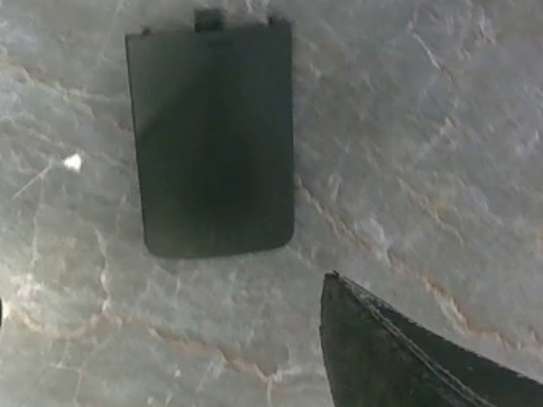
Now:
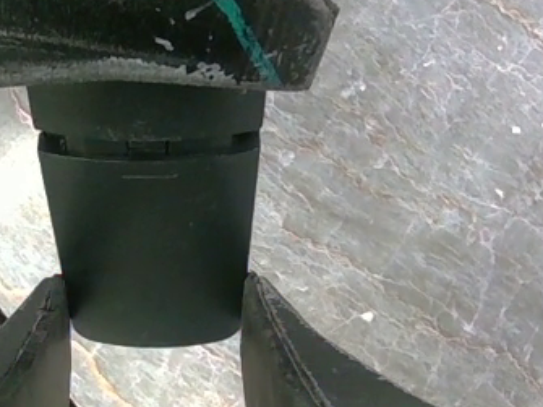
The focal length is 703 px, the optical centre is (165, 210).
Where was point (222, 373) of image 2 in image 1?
out of view
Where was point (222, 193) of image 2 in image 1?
moved
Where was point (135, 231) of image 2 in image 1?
moved
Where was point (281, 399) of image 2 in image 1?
on the gripper
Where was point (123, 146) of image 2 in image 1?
moved
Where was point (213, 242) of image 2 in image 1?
moved
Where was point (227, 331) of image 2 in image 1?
moved
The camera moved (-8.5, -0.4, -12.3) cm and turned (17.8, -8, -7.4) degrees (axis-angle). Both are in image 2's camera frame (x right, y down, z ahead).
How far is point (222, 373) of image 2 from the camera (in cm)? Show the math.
Match in image 1: out of view, so can't triangulate
Depth by eye ≈ 30.2 cm
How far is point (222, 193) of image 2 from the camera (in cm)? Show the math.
Match in image 1: it moved, so can't triangulate
Depth by eye ≈ 12.9 cm
